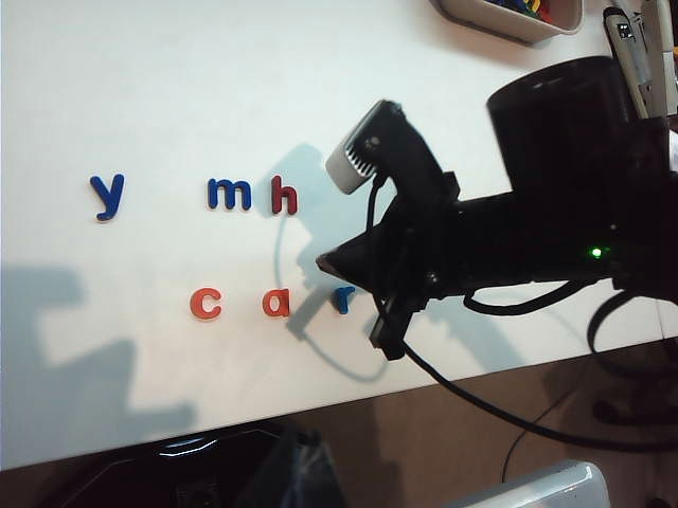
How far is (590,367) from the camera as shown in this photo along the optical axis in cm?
161.8

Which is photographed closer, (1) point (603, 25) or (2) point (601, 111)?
(2) point (601, 111)

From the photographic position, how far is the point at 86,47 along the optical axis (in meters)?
0.36

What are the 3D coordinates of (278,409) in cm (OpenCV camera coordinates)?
(-5.5, 12.1, 37.9)

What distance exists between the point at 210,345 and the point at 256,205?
11.9cm

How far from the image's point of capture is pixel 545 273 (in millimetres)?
269

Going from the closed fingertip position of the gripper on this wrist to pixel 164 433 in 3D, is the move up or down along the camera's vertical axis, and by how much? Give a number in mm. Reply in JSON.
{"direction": "down", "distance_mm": 88}

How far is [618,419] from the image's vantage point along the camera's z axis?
1.63m

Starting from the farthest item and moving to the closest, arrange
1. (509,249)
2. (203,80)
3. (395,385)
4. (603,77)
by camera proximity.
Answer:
(395,385)
(203,80)
(509,249)
(603,77)

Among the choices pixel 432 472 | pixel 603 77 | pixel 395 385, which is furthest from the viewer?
pixel 432 472

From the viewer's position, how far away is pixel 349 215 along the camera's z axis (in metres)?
0.43

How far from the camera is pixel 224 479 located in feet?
3.06

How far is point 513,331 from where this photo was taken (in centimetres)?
49.2

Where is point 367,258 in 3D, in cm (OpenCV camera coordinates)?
(1.2, 0.2, 30.9)

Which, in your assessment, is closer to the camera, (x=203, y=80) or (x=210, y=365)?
(x=210, y=365)

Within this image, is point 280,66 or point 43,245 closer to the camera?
point 43,245

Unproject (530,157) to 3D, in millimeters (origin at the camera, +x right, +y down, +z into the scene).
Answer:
(90, -49, 239)

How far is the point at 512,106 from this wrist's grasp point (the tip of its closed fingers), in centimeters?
19.7

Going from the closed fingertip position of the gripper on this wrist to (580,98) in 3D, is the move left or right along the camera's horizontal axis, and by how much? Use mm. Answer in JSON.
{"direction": "right", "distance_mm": 113}

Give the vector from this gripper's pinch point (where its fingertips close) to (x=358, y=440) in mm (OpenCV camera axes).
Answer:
(36, 434, 1131)

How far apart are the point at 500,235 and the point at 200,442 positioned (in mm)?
839

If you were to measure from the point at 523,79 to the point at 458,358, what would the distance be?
27.7 centimetres

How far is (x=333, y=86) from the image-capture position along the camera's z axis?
1.479 feet

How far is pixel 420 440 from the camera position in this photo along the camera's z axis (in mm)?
1298

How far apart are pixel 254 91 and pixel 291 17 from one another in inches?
3.44

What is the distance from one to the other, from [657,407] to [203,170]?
1907mm

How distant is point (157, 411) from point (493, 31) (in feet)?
1.70
